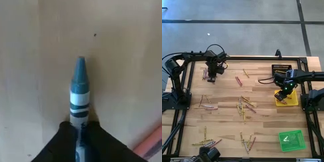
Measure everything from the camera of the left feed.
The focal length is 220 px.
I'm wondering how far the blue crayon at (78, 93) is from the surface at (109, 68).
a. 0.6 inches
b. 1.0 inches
a. 0.6 inches
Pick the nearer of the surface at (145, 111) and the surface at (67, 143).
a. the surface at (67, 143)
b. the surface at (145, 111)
a. the surface at (67, 143)
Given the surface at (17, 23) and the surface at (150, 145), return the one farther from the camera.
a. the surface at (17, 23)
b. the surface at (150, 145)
b. the surface at (150, 145)
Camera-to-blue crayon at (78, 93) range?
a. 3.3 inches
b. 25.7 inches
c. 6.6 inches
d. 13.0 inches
a. 3.3 inches
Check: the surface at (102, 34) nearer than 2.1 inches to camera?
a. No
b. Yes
a. No
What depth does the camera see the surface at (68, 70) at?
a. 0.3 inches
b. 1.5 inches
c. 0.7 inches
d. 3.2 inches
d. 3.2 inches
